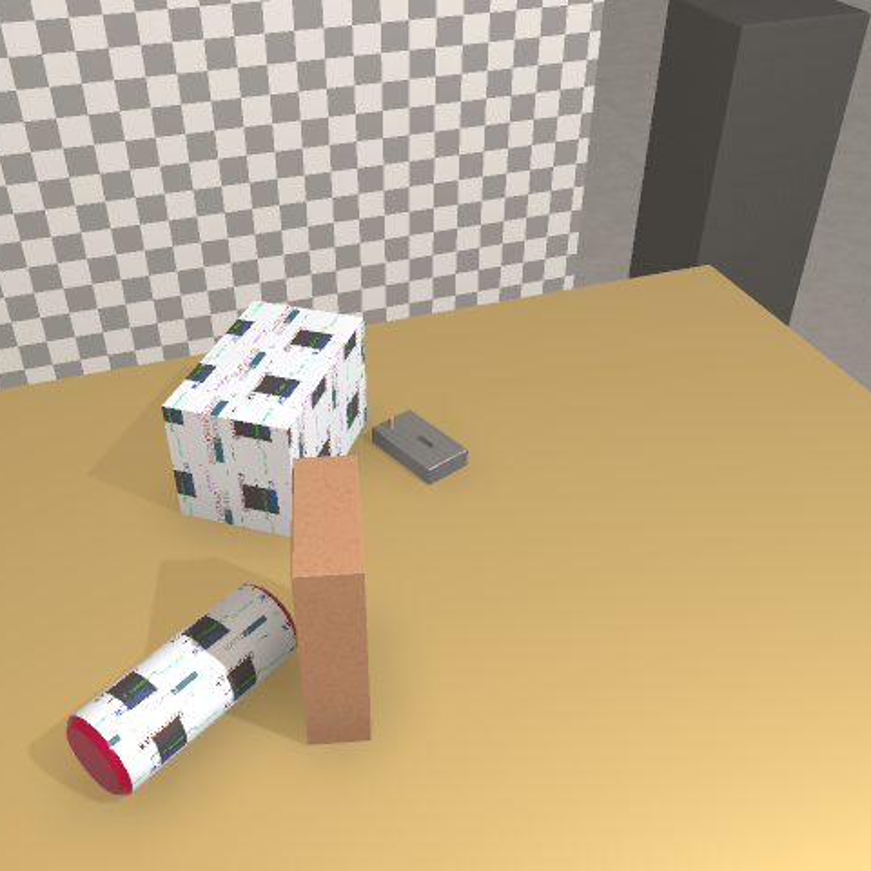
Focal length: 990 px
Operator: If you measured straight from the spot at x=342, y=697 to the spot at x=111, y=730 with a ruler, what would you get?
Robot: 123 mm.
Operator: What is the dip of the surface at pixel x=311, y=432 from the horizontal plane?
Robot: 90 degrees.
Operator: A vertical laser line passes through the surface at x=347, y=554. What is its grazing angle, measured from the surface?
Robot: 90 degrees.
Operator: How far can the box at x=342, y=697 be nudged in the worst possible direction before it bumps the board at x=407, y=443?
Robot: 143 mm.
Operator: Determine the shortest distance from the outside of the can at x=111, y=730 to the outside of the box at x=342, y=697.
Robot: 5 mm.
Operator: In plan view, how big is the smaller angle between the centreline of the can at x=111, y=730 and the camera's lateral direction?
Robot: 52 degrees.
